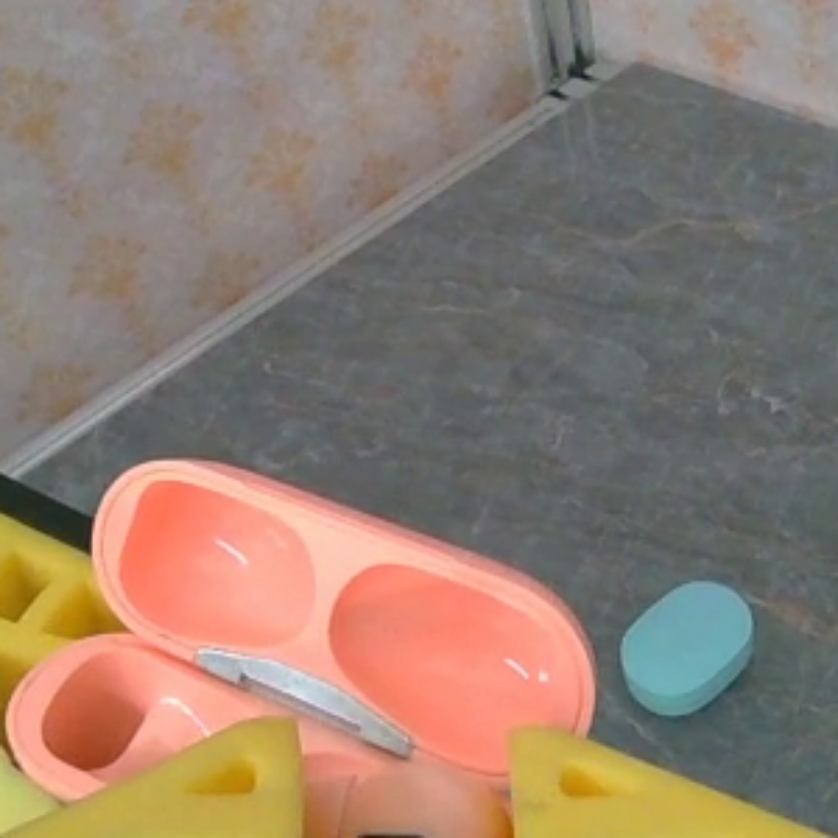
1. If this photo were printed on thin paper and viewed from the printed side, on which side would the closed light blue case near (x=685, y=646) be: left or right? Return JSON.
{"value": "right"}
2. With col = int(2 * x / width), which index would the closed light blue case near (x=685, y=646) get, column 1 or column 0? Return JSON.
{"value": "column 1"}
